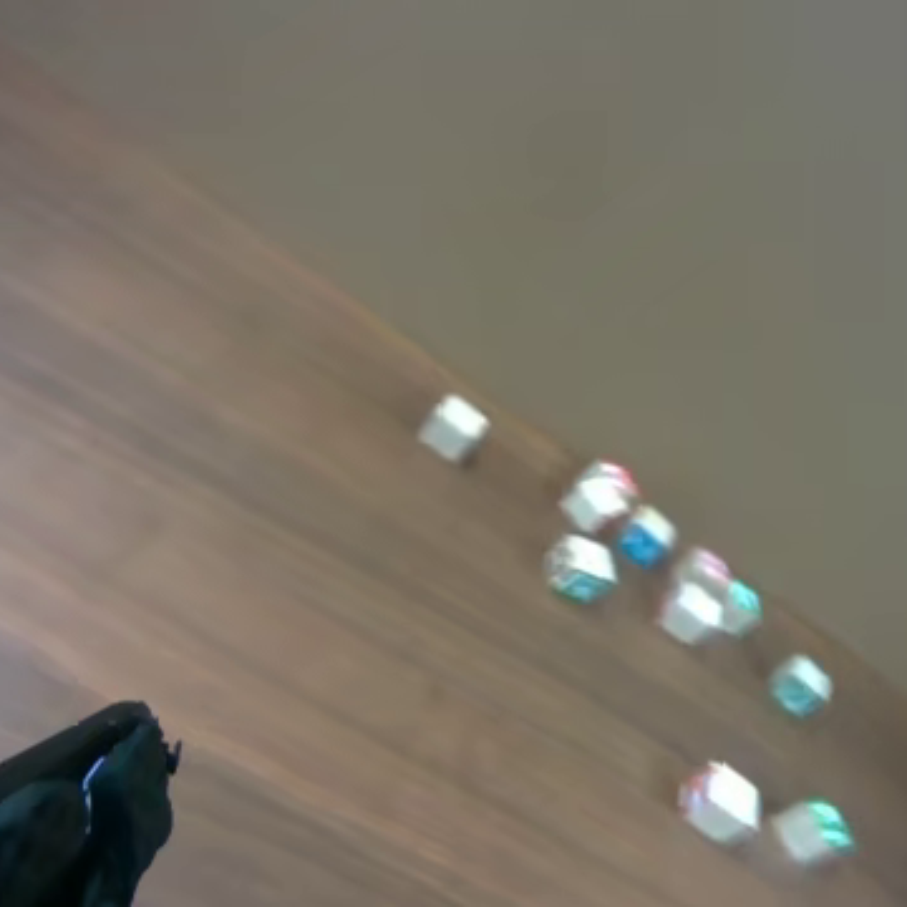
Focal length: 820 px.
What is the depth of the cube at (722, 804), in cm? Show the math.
Physical size ≈ 4.2 cm
Edge pixels: (698, 829), (746, 781)
Apparent size = sqrt((746 - 698)^2 + (829 - 781)^2) = 68 px
Depth = focal length * physical size / apparent size = 820 * 4.2 / 68 = 50.6 cm
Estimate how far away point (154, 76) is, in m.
0.566
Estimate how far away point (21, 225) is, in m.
0.479
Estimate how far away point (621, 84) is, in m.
0.531
